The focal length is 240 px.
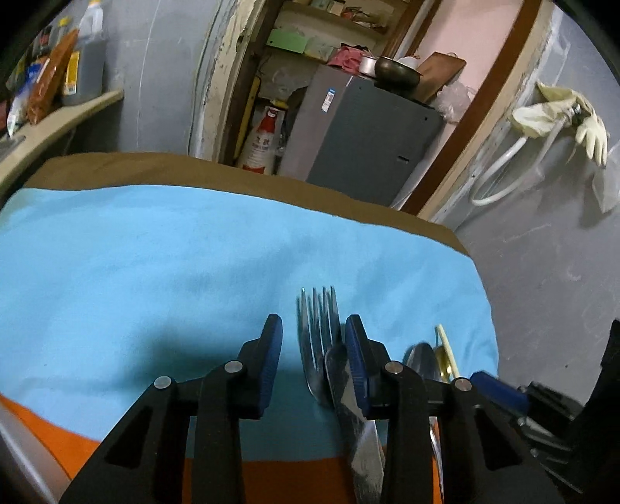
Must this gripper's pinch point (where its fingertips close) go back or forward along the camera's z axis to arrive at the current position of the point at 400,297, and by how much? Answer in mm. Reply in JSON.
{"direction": "forward", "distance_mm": 25}

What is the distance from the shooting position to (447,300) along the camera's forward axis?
175 mm

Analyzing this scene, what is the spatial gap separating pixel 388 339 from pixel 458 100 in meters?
0.945

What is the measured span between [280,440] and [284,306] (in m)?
0.069

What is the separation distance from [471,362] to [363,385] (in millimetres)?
146

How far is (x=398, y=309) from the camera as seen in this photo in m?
0.150

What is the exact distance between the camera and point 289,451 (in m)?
0.084

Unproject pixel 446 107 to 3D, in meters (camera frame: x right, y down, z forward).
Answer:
(0.538, -0.611, 0.684)

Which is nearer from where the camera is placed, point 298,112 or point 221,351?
point 221,351

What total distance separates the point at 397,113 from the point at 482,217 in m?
0.517

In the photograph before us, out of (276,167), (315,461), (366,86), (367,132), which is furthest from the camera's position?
(276,167)

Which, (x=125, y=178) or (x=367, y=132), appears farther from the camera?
(x=367, y=132)

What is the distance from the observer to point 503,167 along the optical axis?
0.534 m

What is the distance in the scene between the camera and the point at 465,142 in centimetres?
56.6

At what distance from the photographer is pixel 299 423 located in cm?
9.4

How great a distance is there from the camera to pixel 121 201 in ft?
0.351

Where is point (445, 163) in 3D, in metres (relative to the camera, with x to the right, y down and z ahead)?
(0.447, -0.326, 0.652)

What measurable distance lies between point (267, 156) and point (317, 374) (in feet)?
4.936

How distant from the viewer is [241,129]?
1.253 meters

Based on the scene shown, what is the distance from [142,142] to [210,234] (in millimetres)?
522

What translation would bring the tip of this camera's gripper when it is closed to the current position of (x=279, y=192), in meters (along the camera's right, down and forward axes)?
(-0.022, -0.084, 0.031)

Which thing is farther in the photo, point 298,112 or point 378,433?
point 298,112

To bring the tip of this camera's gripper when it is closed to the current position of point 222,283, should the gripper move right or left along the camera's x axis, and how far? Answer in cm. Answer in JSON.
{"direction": "left", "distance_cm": 4.4}

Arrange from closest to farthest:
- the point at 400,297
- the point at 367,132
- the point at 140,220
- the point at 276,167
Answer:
1. the point at 140,220
2. the point at 400,297
3. the point at 367,132
4. the point at 276,167

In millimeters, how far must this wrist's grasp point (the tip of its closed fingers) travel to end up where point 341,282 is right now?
31

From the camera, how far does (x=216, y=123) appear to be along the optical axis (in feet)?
1.447

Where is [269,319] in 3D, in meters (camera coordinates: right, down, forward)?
(-0.020, 0.027, 0.108)
